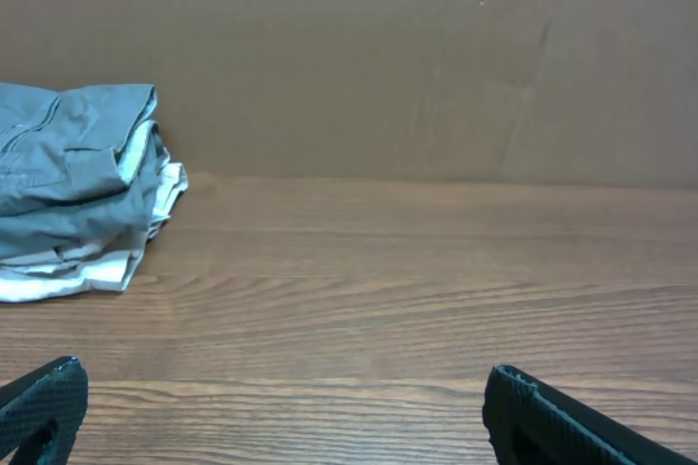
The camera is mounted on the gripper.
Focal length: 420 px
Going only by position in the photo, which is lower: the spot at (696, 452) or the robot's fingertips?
The spot at (696, 452) is lower in the photo.
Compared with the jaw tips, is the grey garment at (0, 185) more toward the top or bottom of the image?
The grey garment at (0, 185) is closer to the top edge than the jaw tips.
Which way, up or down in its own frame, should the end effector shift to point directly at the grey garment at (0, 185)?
Shift down.
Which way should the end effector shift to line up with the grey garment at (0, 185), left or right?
Left, I think.
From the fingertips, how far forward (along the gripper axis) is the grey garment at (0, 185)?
It's 25.0 cm.
